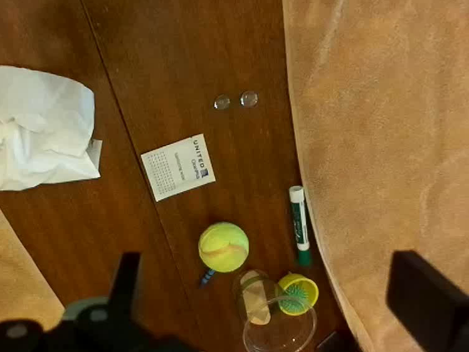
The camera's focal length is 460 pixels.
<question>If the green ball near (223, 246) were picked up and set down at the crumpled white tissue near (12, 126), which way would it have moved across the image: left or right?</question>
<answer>Left.</answer>
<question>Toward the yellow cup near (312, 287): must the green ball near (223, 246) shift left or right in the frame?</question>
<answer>Right.</answer>
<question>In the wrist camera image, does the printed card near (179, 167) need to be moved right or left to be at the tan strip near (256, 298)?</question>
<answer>Right.</answer>
